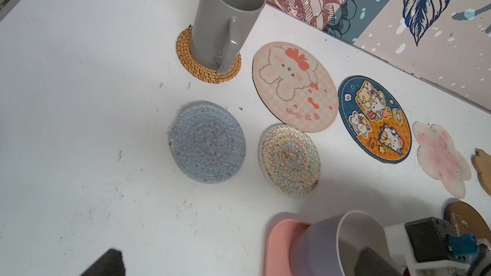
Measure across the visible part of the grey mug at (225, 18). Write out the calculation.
Actual span ~ 7.3 cm
Endpoints: (198, 4), (249, 31)
Apparent span = sqrt((249 - 198)**2 + (31 - 4)**2) = 58 px
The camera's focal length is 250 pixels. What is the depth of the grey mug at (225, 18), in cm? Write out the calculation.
Distance from the camera = focal length * actual span / apparent span = 250 * 7.3 / 58 = 31.5 cm
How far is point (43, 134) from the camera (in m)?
0.269
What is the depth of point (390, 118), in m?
0.507
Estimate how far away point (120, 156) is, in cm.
28.8
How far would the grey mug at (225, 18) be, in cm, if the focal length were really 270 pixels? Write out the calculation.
Distance from the camera = focal length * actual span / apparent span = 270 * 7.3 / 58 = 34.0 cm
